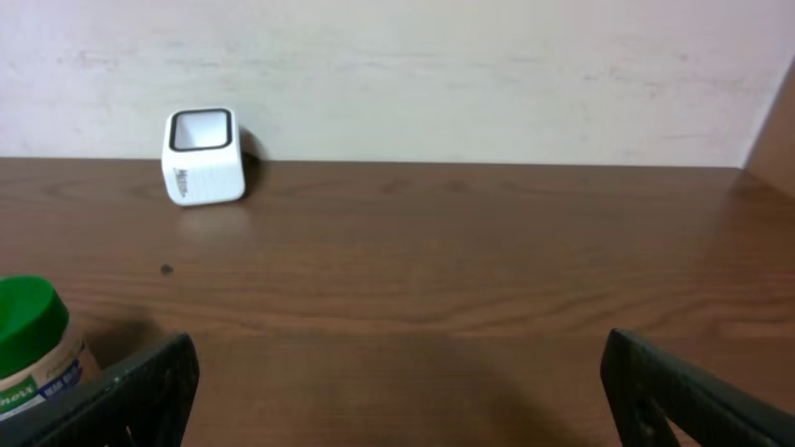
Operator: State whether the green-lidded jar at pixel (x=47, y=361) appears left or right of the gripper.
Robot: left
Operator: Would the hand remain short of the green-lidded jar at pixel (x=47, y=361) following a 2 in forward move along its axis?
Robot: Yes.
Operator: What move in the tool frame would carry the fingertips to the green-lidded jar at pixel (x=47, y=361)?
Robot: Left 7.2 in, down 3.3 in, forward 3.5 in.
